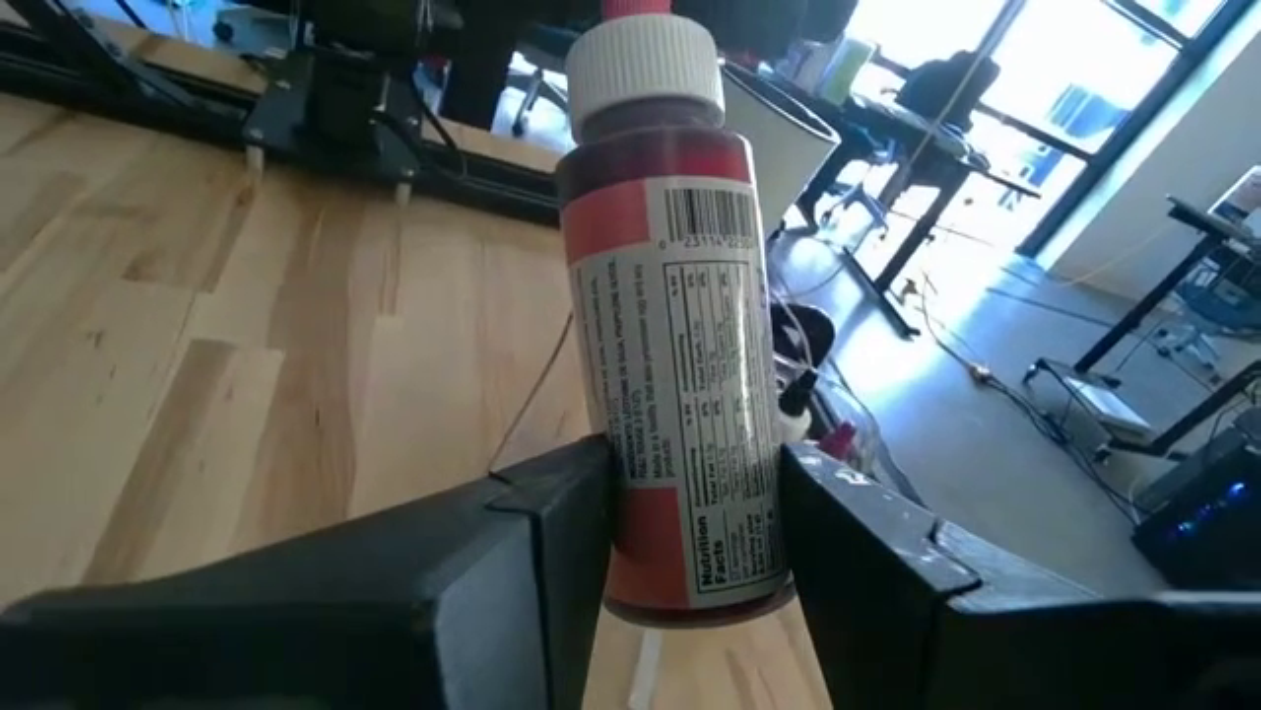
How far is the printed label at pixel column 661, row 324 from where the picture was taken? About 9.7 cm.
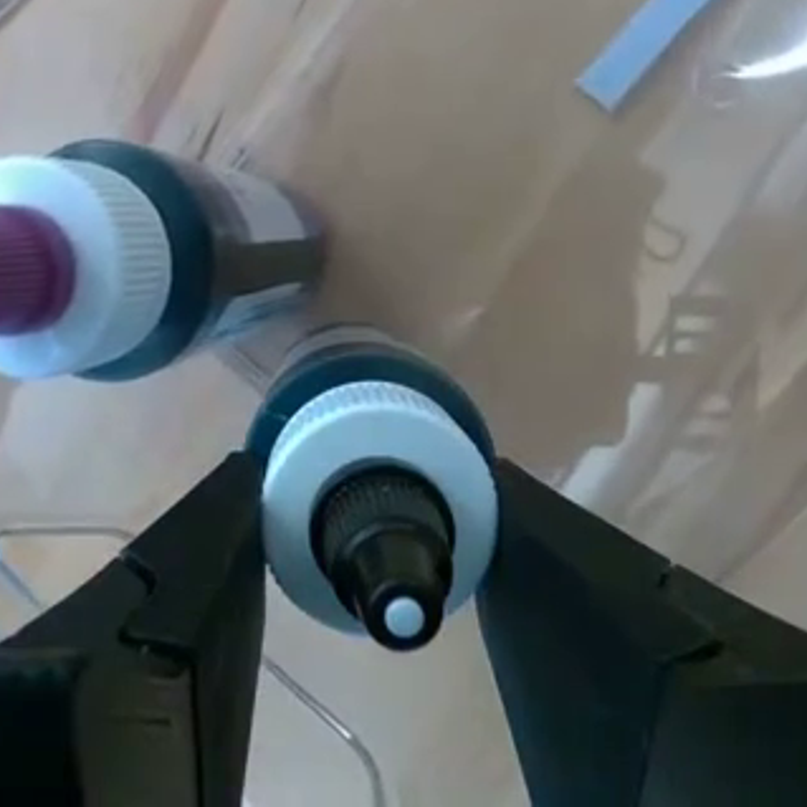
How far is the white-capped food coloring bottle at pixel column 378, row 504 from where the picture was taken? About 8.4 cm.
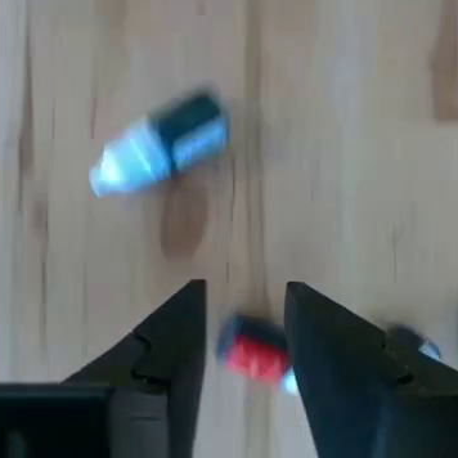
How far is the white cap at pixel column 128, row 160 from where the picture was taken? About 13.2 cm.
